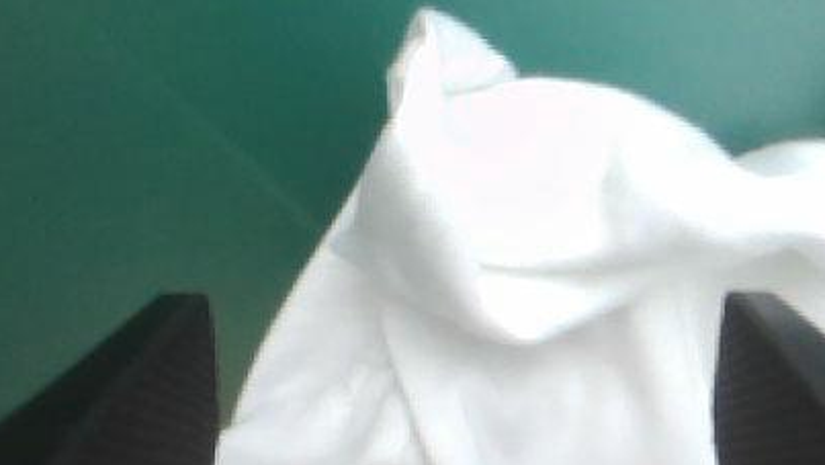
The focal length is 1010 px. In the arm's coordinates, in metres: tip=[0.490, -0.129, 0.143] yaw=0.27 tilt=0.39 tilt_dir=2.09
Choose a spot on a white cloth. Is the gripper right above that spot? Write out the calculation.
White cloth: pixel (467, 439)
Where the gripper would land: (502, 286)
Gap right in the picture ≈ -0.008 m
Gap up in the picture ≈ -0.028 m
Picture right, in the arm's axes = (cos(yaw), sin(yaw)) = (cos(0.27), sin(0.27)) = (0.964, 0.267)
Picture up, in the arm's axes = (-sin(yaw), cos(yaw)) = (-0.267, 0.964)
Move = gap right × picture right + gap up × picture up = -0.008 × (0.964, 0.267) + (-0.028) × (-0.267, 0.964) = (0.000, -0.029) m
Target = tip + move = (0.490, -0.129) + (0.000, -0.029) = (0.490, -0.158) m
Distance to move = √(0.000² + (-0.029)²) = 0.029 m
Lined up (within 0.02 m)? 0.029 ≥ 0.02, so no
